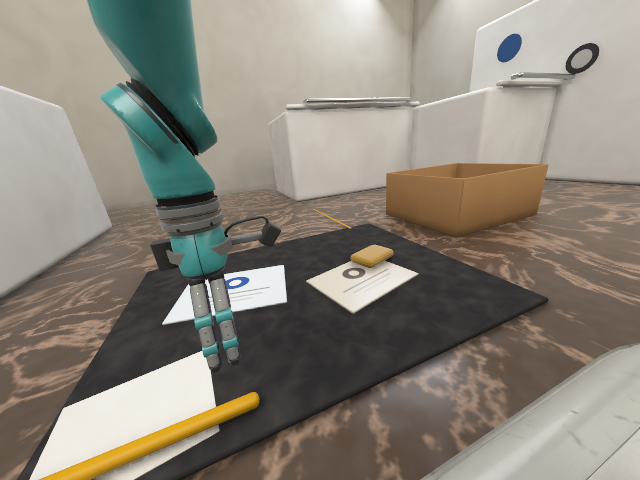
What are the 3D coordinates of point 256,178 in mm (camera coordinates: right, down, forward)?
(-751, -727, 2801)

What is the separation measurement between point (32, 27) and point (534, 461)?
3397 mm

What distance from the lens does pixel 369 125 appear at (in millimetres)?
1919

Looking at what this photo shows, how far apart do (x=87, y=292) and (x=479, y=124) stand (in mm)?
2180

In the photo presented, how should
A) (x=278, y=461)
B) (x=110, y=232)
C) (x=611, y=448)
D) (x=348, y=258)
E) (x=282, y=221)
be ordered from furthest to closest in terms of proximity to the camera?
(x=110, y=232)
(x=282, y=221)
(x=348, y=258)
(x=278, y=461)
(x=611, y=448)

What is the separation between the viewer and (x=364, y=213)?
1412 mm

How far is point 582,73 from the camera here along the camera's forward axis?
1.554 m

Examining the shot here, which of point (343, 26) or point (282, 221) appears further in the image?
point (343, 26)

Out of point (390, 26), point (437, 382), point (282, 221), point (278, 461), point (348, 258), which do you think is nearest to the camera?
point (278, 461)

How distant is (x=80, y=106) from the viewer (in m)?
2.073

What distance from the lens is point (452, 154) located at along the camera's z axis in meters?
1.775

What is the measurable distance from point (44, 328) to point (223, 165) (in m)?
2.297

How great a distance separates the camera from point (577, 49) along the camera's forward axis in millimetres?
1549

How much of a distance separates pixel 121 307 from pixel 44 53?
8.733 ft

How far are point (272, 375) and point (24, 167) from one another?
4.550ft

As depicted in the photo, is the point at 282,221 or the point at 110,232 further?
the point at 110,232

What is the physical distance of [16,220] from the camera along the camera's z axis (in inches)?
35.13

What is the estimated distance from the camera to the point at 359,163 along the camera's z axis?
1.986m

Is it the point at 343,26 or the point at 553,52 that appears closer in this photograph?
the point at 553,52

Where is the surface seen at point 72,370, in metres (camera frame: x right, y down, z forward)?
(-0.502, 0.265, 0.480)

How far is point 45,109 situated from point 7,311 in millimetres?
1086

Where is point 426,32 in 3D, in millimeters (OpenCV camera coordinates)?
(1266, -2467, 2817)

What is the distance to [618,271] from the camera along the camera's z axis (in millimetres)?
636
